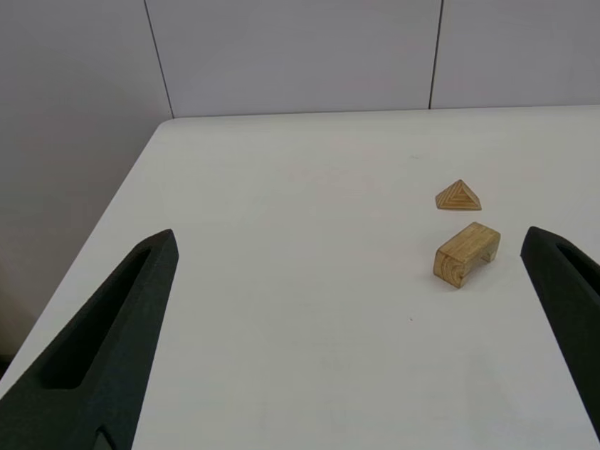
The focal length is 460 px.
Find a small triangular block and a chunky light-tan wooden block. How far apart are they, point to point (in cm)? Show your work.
Small triangular block: at (456, 198), depth ≈ 50.2 cm
Chunky light-tan wooden block: at (472, 246), depth ≈ 40.5 cm
Difference in the image plane ≈ 5.8 cm
Depth difference = 50.2 - 40.5 = 9.7 cm
Total distance = √(difference in the image plane² + depth difference²) = √(5.8² + 9.7²) = 11.3 cm
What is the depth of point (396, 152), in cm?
60.7
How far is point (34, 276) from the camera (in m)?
0.950
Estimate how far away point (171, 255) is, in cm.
12.0
